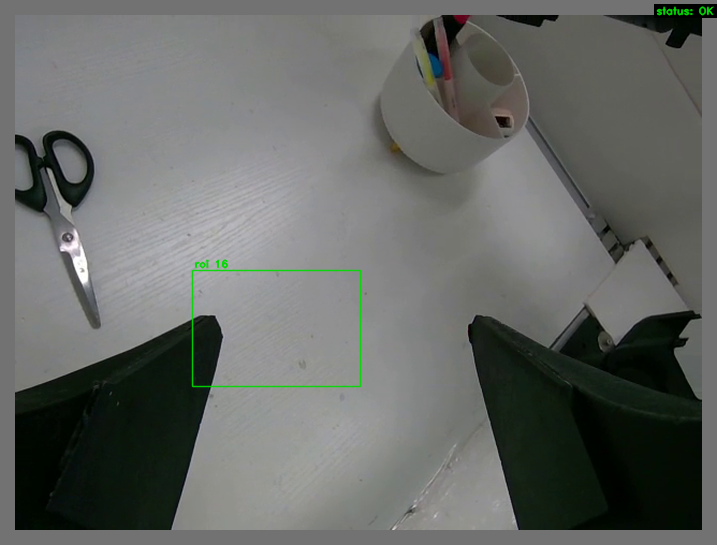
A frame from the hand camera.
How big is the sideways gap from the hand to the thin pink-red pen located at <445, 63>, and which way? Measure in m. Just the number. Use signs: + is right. 0.088
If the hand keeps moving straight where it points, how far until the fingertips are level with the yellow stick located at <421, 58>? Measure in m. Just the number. 0.330
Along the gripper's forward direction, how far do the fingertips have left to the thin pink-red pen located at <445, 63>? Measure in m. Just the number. 0.329
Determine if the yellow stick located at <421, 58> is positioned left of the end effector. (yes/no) no
